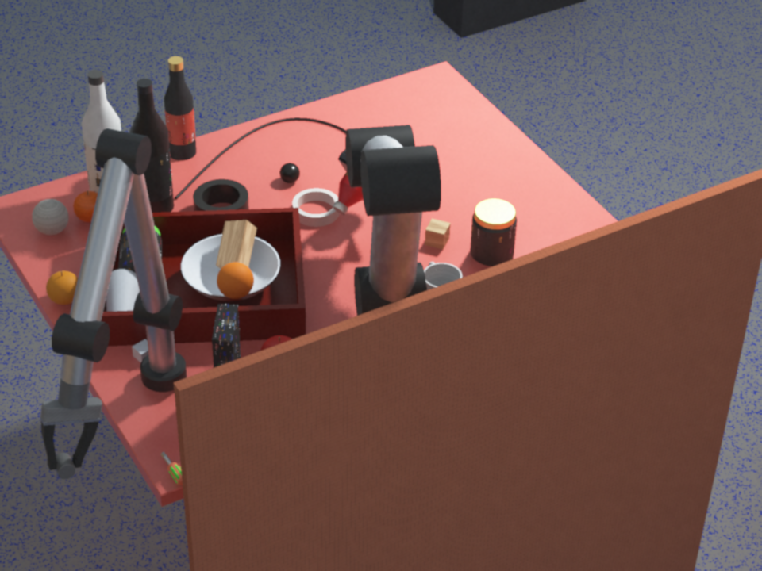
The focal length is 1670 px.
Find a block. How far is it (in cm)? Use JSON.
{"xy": [236, 243], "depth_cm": 320.6}
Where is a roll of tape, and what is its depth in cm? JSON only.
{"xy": [316, 197], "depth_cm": 343.0}
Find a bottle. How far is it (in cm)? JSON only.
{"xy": [159, 150], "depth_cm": 328.4}
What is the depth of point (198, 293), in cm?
320.6
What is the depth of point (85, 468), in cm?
404.1
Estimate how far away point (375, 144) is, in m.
2.969
